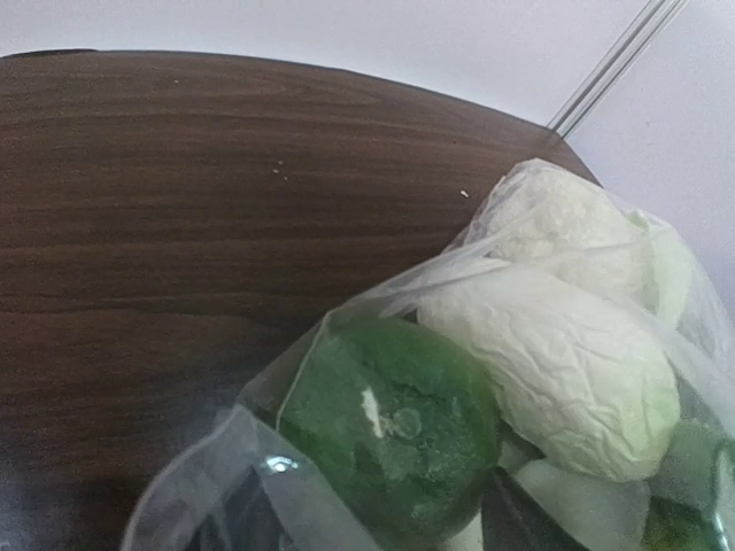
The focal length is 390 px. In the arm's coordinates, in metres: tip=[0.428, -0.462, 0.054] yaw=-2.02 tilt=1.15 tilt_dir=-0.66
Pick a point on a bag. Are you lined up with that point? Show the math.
Bag: at (526, 393)
Going straight down, the gripper lands at: (381, 487)
Error right in the picture ≈ 0.033 m
Error up in the picture ≈ 0.022 m
Picture right, in the arm's axes = (cos(yaw), sin(yaw)) = (cos(-2.02), sin(-2.02)) = (-0.434, -0.901)
Picture up, in the arm's axes = (-sin(yaw), cos(yaw)) = (0.901, -0.434)
Move = error right × picture right + error up × picture up = 0.033 × (-0.434, -0.901) + 0.022 × (0.901, -0.434) = (0.005, -0.039) m
Goal = tip + move = (0.428, -0.462) + (0.005, -0.039) = (0.433, -0.501) m
Length of the move = √(0.005² + (-0.039)²) = 0.039 m
Lined up (within 0.02 m)? 0.039 ≥ 0.02, so no
